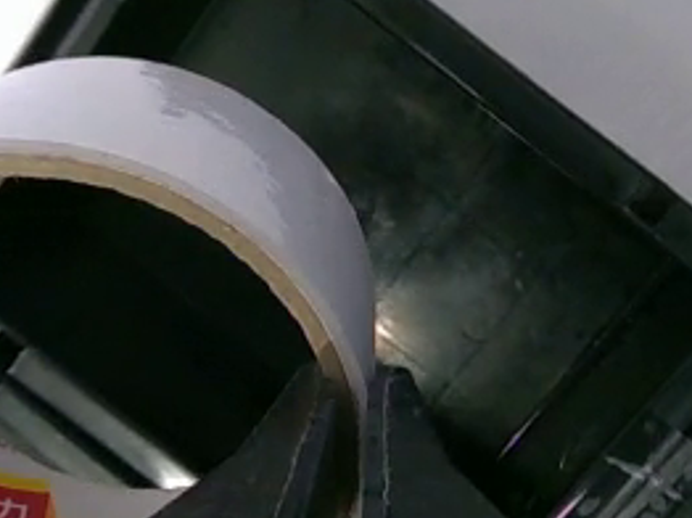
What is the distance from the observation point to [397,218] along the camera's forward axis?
286 millimetres

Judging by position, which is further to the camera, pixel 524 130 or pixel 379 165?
pixel 379 165

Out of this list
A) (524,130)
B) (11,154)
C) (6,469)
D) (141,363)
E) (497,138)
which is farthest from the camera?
(497,138)

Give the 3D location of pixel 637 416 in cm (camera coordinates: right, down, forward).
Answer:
(5.9, 3.2, 20.7)

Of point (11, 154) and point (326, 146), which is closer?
point (11, 154)

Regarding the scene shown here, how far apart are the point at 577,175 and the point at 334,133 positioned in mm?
100

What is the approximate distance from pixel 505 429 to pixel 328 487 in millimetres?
164

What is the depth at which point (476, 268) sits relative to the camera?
28.3 cm

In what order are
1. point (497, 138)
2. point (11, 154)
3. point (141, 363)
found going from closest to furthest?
point (11, 154)
point (141, 363)
point (497, 138)

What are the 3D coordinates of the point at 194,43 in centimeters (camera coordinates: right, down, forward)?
(-4.2, -6.0, 29.2)

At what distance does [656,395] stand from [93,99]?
0.126 meters

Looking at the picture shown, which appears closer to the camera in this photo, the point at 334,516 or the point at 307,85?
the point at 334,516

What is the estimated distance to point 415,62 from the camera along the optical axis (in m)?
0.281

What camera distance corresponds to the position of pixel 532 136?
0.669 feet

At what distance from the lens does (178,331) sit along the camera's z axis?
27.4 cm

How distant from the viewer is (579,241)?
0.278 metres

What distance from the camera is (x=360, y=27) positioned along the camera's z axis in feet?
0.928

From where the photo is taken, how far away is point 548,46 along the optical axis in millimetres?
278

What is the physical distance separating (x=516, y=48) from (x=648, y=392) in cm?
11.0

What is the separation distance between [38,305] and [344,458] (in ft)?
0.429

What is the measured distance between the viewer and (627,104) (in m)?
0.276

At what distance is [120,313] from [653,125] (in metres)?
0.149

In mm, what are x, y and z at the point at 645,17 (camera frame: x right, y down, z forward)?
(80, -64, 272)
